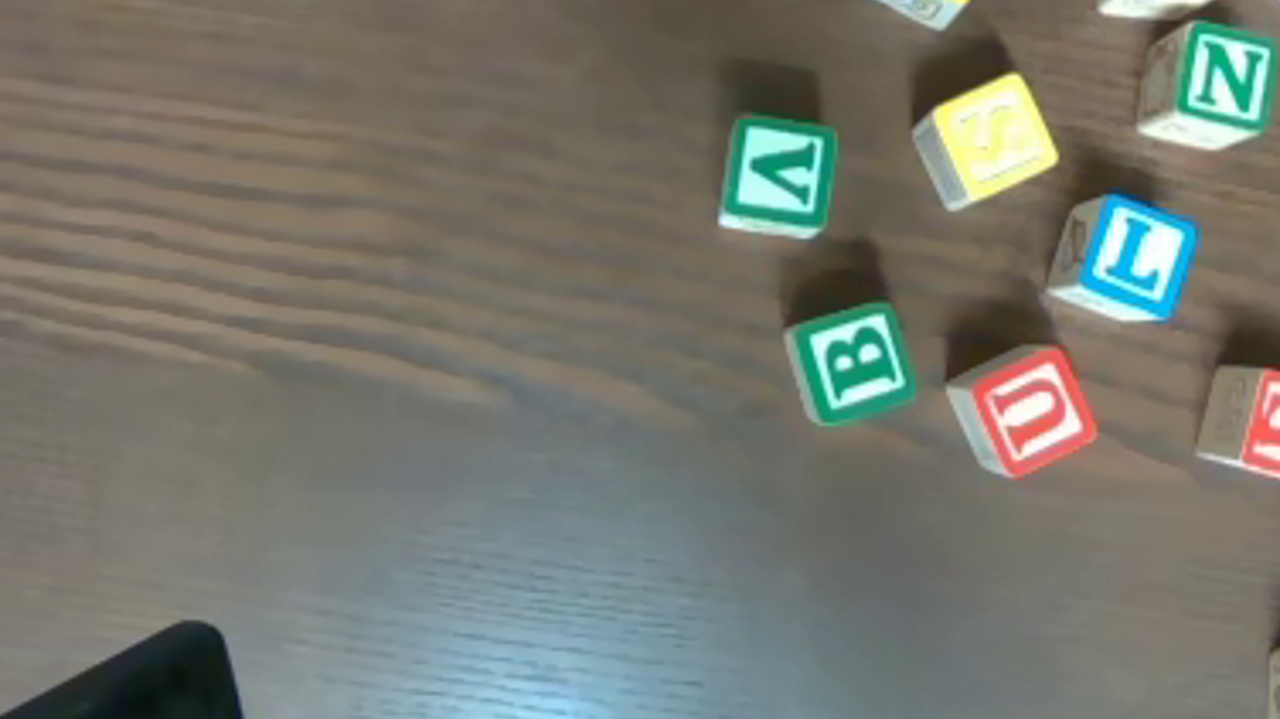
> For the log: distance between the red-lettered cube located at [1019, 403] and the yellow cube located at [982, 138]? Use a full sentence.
The Euclidean distance from the red-lettered cube located at [1019, 403] to the yellow cube located at [982, 138] measures 7.9 centimeters.
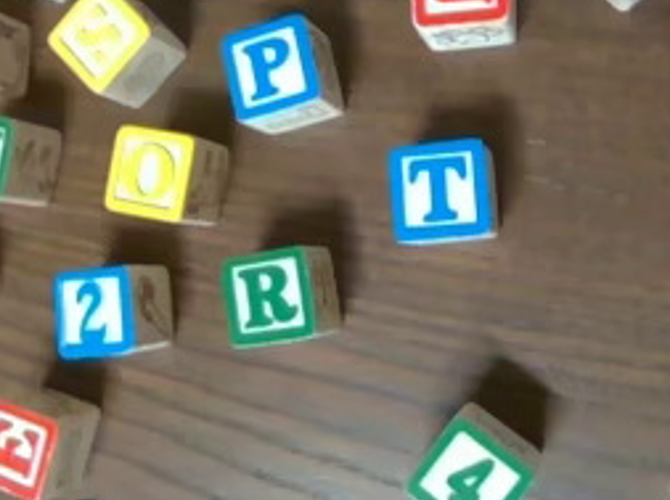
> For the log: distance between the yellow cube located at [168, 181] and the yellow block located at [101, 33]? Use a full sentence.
The Euclidean distance from the yellow cube located at [168, 181] to the yellow block located at [101, 33] measures 5.9 centimeters.
